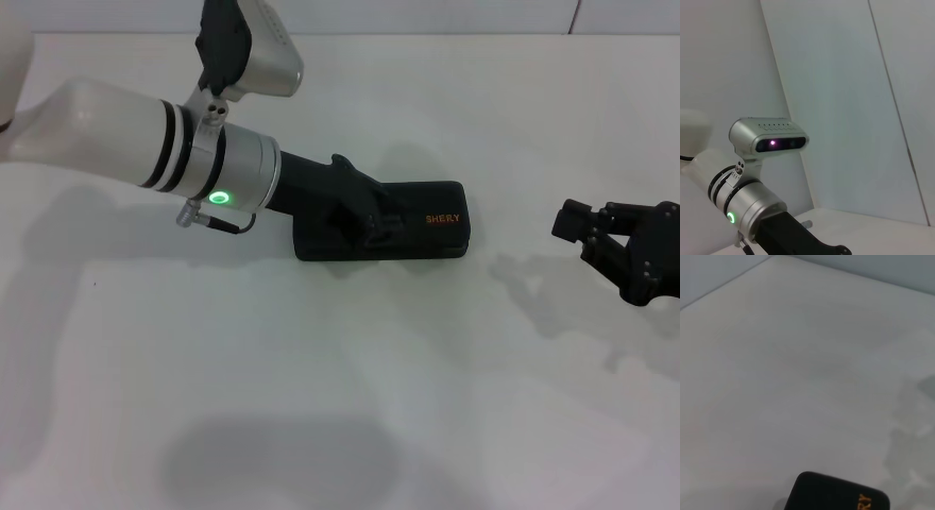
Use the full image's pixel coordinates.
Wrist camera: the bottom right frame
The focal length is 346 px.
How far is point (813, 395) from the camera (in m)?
0.384
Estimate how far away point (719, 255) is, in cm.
51.8
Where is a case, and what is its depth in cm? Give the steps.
Location: (834, 494)
Edge pixels: (791, 490), (880, 490)
Apparent size = 880 − 791 = 89 px
Actual size ≈ 7.0 cm
Depth = focal length × actual size / apparent size = 346 × 7.0 / 89 = 27.2 cm
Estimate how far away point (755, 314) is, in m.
0.509
